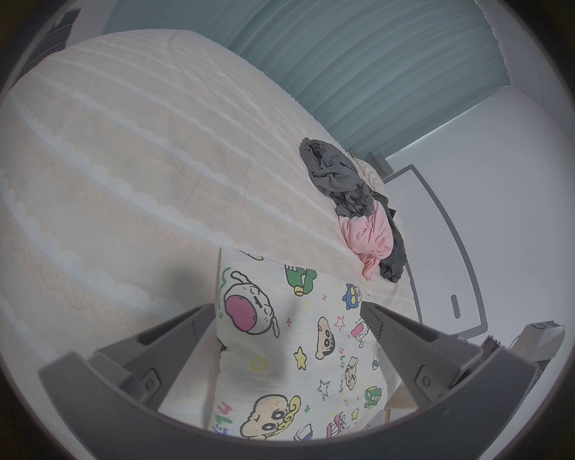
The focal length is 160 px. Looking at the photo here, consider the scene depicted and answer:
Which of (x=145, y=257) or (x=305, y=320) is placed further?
(x=305, y=320)

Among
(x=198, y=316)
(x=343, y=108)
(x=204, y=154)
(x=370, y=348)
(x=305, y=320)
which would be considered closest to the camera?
(x=198, y=316)

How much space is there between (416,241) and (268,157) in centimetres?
125.3

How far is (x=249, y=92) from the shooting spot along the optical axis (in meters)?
0.377

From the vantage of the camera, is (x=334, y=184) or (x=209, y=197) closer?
(x=209, y=197)

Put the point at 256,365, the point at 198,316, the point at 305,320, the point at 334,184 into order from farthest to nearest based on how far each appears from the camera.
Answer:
the point at 334,184 → the point at 305,320 → the point at 256,365 → the point at 198,316

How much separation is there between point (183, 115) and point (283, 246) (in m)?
0.250

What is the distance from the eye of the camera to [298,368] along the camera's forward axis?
4.24 inches

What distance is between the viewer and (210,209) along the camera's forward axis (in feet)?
0.517

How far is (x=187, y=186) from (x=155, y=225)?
0.057 m

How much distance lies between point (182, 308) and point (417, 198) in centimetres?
157.1

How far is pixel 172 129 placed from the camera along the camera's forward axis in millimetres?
155

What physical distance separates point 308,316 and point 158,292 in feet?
0.464

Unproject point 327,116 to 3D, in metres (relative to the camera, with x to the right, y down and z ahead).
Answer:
(0.375, -1.023, 1.185)

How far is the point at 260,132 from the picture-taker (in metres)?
0.306

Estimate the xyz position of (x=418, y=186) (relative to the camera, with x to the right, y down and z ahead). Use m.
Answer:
(1.168, -0.384, 1.081)

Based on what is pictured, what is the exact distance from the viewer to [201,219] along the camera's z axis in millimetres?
146

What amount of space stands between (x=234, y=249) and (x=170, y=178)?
10.2 cm

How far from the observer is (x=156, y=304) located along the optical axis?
0.089 metres

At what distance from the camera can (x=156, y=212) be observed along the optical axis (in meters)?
0.116

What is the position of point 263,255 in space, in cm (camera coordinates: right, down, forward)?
(-2.7, 3.1, 18.1)

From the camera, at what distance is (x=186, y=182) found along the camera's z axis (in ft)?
0.485
